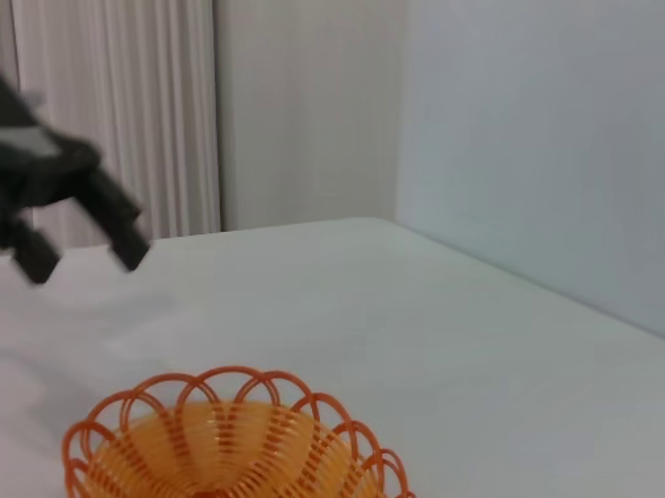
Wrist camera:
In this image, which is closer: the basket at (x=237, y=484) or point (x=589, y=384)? basket at (x=237, y=484)
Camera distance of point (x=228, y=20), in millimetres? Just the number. 1827
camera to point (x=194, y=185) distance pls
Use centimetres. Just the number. 194.9
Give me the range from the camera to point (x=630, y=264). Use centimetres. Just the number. 62.0
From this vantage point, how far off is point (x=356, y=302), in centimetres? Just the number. 66.2
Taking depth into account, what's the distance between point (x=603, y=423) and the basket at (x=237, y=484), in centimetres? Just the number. 21.9
